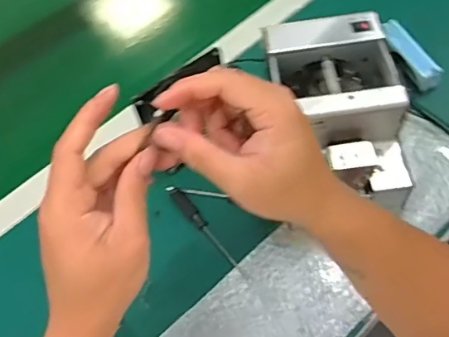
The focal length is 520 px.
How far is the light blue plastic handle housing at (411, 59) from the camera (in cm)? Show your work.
Opposite edges: (386, 21), (435, 88)
Physical size ≈ 10.8 cm
Apparent size = √((435 - 386)² + (88 - 21)²) = 83 px
Distance from the camera = focal length × physical size / apparent size = 520 × 10.8 / 83 = 67.7 cm
